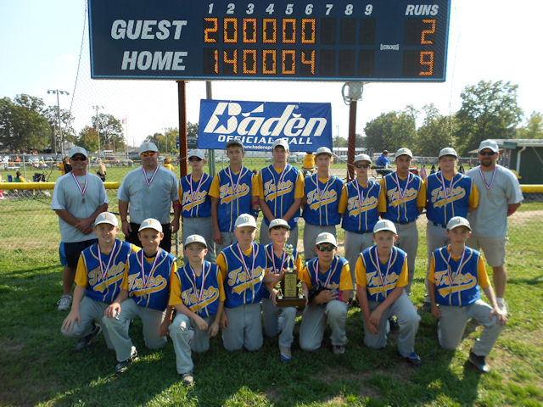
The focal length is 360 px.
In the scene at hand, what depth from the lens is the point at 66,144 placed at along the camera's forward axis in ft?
54.4

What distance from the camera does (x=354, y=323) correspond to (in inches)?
173

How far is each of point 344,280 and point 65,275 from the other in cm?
365

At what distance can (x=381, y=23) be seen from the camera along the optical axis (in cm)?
629

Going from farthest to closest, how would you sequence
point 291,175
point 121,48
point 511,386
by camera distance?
point 121,48 > point 291,175 > point 511,386

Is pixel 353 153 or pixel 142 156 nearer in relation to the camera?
pixel 142 156

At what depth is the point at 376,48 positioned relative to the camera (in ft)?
20.9

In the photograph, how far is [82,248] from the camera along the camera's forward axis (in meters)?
4.68

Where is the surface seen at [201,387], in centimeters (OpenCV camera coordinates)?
(-61, 161, 313)

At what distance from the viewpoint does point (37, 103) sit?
74.4m

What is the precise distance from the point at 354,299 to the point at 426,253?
3246 millimetres

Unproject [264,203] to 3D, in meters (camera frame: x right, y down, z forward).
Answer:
(-0.10, -0.01, 4.73)

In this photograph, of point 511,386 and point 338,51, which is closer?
point 511,386

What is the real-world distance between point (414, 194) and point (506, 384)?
7.24 ft

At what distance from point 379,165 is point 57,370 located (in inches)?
655

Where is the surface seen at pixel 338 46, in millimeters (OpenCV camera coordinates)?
(1177, -2782, 6328)

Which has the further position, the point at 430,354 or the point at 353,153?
the point at 353,153

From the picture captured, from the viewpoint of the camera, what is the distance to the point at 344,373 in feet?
11.1

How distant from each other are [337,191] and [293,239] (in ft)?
2.87

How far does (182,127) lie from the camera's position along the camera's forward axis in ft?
22.3

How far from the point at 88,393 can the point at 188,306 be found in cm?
108

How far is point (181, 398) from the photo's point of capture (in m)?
2.98

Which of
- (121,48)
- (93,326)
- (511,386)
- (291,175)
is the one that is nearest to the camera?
(511,386)
